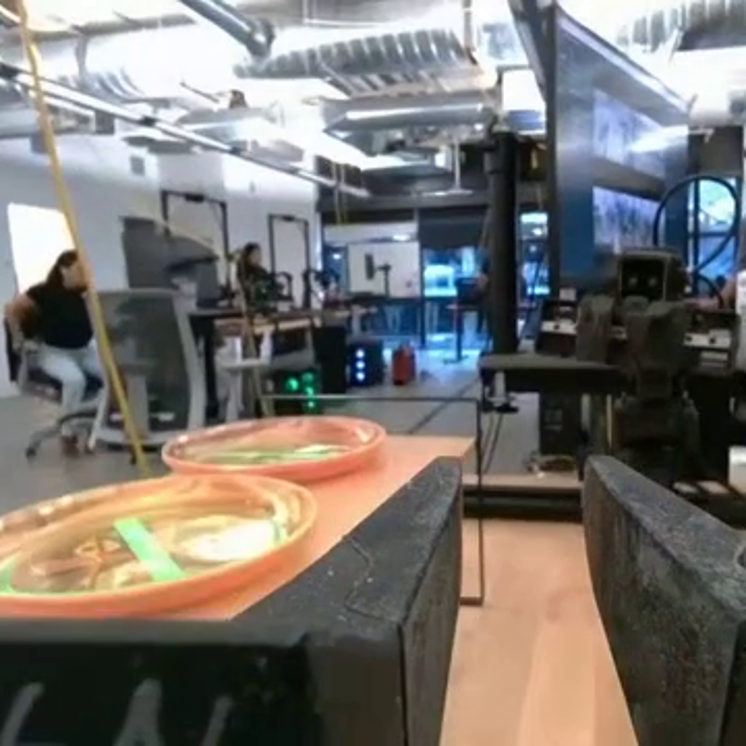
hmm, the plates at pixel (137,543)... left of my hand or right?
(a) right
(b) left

(b) left

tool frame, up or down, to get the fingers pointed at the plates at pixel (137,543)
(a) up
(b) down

(b) down

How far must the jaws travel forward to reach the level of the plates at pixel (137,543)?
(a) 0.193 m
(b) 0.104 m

(a) 0.193 m

